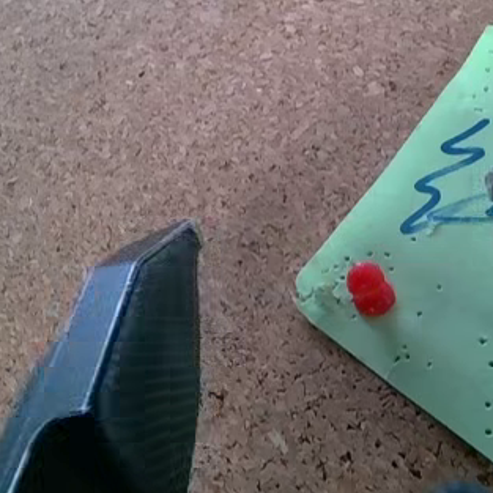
how long is the red pushpin at (369, 289)
1.2 centimeters.
Kindly provide the distance between the red pushpin at (369, 289) and the green note at (462, 287).
1.8 centimeters.
How much distance separates the camera from the green note at (462, 287)?
11.7 centimeters.
